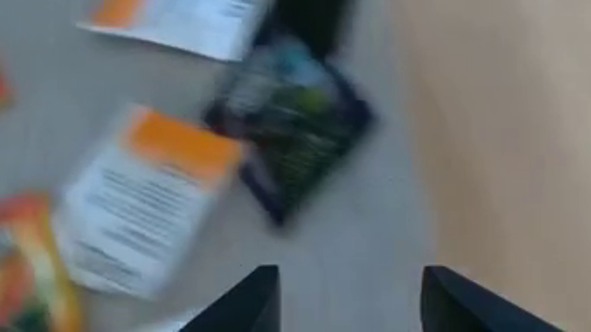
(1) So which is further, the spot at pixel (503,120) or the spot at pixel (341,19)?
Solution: spot at pixel (503,120)
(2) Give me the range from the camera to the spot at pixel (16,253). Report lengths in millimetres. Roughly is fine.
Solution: 230
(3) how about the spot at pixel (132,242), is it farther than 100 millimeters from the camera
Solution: yes
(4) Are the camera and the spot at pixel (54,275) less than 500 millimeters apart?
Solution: yes
